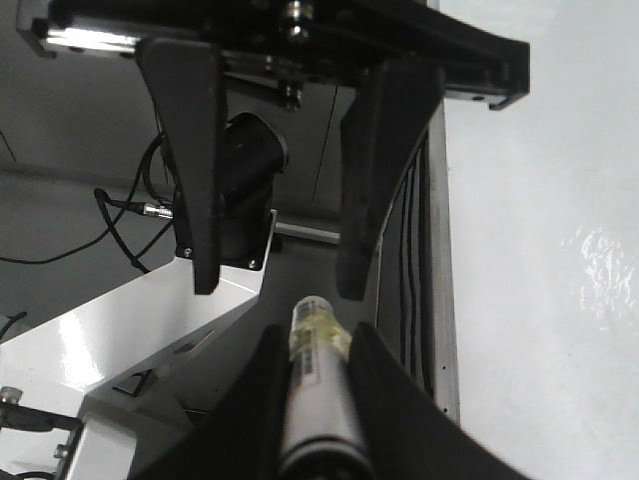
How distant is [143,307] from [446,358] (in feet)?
1.023

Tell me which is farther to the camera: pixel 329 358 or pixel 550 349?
pixel 550 349

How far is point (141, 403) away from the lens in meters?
0.591

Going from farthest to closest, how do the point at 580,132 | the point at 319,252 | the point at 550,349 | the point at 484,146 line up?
the point at 319,252
the point at 484,146
the point at 580,132
the point at 550,349

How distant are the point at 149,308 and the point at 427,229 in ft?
0.982

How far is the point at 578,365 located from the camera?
0.335 m

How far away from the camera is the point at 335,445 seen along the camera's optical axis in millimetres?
69

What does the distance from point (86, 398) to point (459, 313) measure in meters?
0.390

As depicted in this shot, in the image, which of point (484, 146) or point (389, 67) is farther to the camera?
point (484, 146)

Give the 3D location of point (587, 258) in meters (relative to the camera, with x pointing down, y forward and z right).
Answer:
(0.022, 0.374, 0.200)

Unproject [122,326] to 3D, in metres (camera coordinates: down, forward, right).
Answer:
(0.101, 0.514, -0.210)

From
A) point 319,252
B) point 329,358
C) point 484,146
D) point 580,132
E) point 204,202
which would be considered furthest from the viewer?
point 319,252

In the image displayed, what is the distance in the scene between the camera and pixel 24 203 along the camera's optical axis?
4.935 feet

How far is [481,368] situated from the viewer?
0.377m

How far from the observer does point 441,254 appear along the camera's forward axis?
45.5 centimetres

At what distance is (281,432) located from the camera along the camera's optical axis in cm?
7.7

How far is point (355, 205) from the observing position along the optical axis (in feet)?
0.529

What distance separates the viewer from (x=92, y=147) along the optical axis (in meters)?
1.407

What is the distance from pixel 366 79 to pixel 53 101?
4.549 feet

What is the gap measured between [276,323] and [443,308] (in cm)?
93.3

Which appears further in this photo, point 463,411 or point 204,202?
point 463,411

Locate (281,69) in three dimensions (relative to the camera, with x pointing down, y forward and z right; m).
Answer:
(-0.047, 0.145, -0.013)

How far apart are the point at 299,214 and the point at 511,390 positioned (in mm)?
1127
